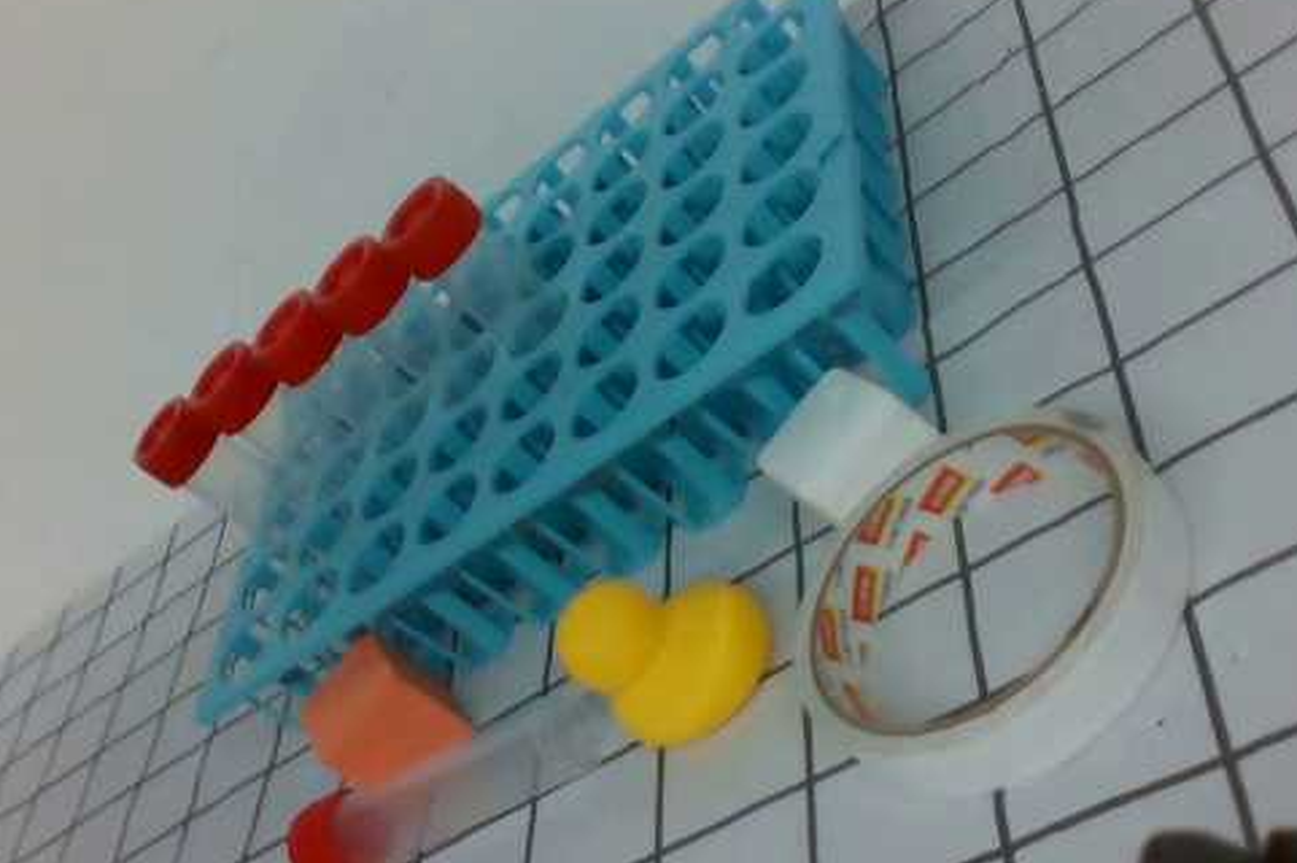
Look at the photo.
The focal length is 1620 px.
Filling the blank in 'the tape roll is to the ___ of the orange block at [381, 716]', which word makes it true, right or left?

Right.

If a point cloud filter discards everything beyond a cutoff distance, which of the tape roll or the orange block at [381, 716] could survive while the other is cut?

The tape roll.

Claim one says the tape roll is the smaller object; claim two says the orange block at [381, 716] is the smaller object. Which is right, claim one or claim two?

Claim two.

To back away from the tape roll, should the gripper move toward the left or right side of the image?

Left.

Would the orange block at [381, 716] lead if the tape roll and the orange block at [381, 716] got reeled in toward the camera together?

No.

